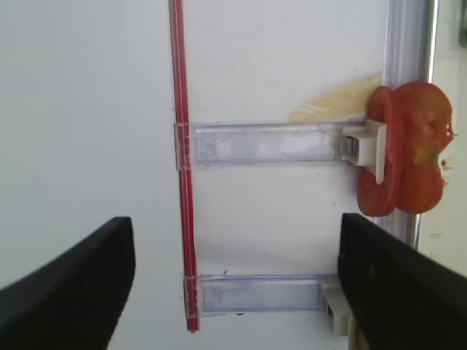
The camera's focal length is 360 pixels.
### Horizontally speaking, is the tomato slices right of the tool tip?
Yep.

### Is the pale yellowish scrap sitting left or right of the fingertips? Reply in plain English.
Confirmed: right.

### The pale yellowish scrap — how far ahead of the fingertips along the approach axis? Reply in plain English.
That'd be 17.7 centimeters.

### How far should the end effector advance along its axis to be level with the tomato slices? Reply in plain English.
Approximately 12.9 centimeters.

